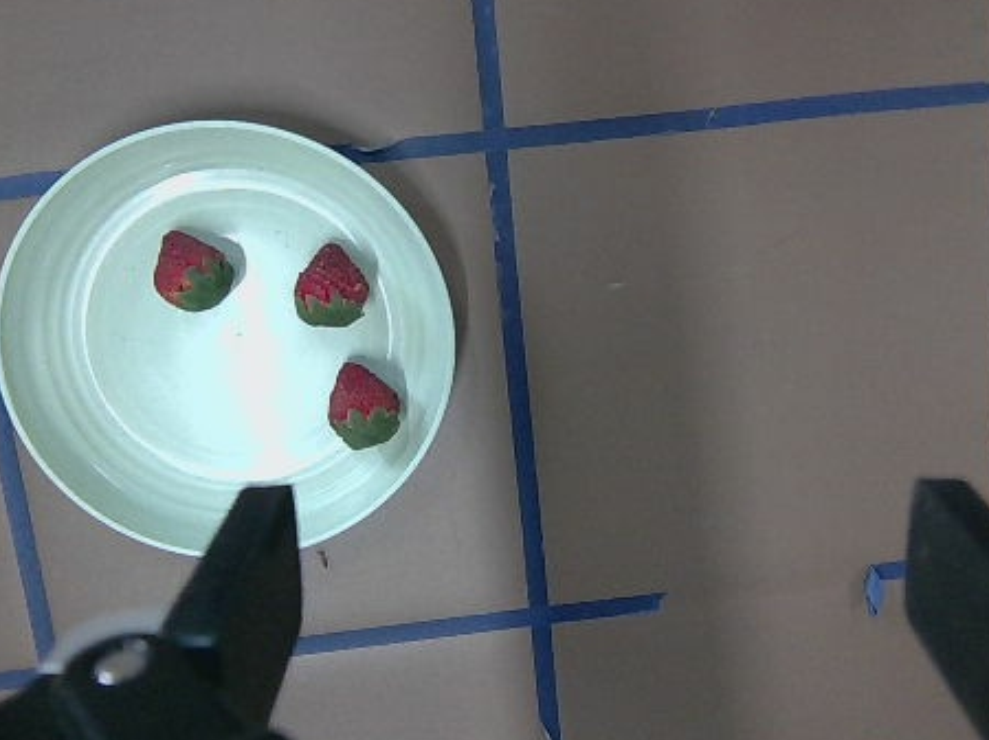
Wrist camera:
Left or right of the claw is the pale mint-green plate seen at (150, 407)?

left

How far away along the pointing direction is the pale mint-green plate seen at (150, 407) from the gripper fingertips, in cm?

about 29.5 centimeters

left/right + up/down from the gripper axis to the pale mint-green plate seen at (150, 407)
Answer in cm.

19.1 centimeters left, 9.1 centimeters down

